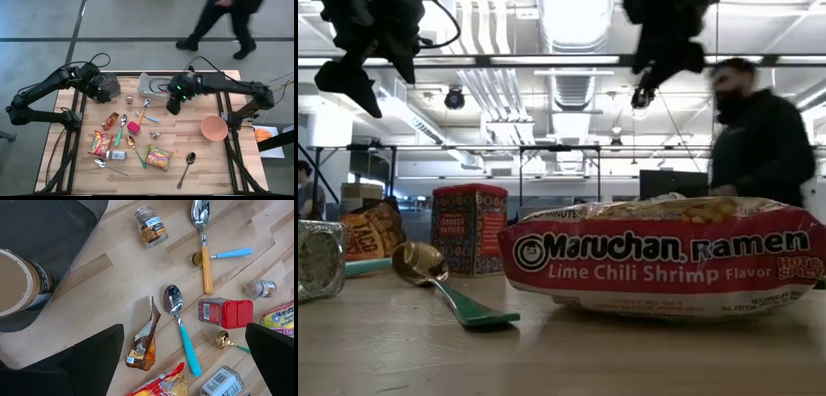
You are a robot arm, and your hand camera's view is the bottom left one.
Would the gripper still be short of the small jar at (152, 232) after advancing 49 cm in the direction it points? No
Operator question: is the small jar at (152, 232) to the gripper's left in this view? Yes
